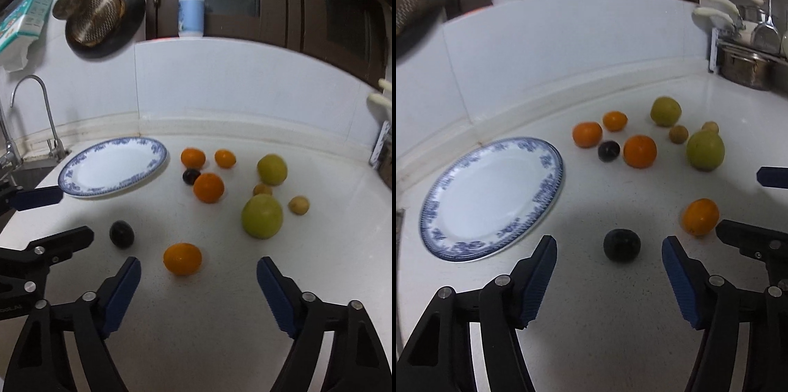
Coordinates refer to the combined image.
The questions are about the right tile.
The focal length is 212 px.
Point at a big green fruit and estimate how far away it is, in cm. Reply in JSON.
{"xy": [705, 150], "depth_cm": 21.9}
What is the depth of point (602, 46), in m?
0.379
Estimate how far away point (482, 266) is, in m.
0.172
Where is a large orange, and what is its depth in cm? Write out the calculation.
Pixel: (639, 151)
Edges: (622, 151), (657, 151)
Apparent span = 657 - 622 = 35 px
Real span: about 4.1 cm
Distance = focal length * real span / apparent span = 212 * 4.1 / 35 = 24.8 cm
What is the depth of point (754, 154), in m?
0.267
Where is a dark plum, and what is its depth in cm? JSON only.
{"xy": [621, 245], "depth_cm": 16.2}
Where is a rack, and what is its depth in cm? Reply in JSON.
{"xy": [766, 57], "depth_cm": 39.4}
